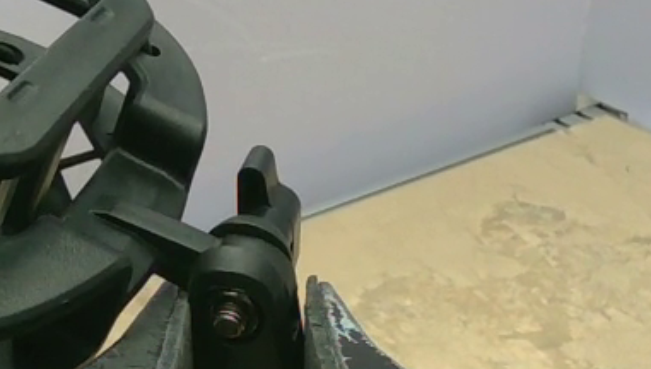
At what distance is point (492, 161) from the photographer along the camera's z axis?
705 millimetres

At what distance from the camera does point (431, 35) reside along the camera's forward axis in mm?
708

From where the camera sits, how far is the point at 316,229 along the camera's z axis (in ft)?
2.040

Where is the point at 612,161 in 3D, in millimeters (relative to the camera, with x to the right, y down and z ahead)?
(256, -20, 691)

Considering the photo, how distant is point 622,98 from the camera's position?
794mm

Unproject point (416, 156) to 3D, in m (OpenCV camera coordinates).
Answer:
(0.089, -0.028, 0.757)

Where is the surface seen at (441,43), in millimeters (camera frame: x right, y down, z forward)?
(108, -132, 718)

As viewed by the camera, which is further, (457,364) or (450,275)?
(450,275)

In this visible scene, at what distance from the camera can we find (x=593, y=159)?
69.3cm

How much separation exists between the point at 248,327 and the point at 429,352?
1.264 feet

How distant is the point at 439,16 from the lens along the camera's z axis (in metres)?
0.704

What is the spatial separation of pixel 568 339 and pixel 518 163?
0.236 metres

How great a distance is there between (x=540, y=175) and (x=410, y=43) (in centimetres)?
16.7

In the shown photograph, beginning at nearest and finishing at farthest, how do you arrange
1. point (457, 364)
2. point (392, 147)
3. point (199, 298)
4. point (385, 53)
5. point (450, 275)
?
point (199, 298) < point (457, 364) < point (450, 275) < point (385, 53) < point (392, 147)

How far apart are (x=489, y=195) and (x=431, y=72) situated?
14.3 cm

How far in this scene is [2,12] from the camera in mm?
514

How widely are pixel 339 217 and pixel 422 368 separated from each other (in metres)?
0.190

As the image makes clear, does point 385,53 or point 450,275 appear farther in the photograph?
point 385,53

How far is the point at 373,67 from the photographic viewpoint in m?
0.689

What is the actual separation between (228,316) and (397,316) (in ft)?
1.347

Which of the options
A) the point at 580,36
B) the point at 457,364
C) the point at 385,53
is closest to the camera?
the point at 457,364

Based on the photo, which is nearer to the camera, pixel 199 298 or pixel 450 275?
pixel 199 298

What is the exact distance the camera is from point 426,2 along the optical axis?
690 mm
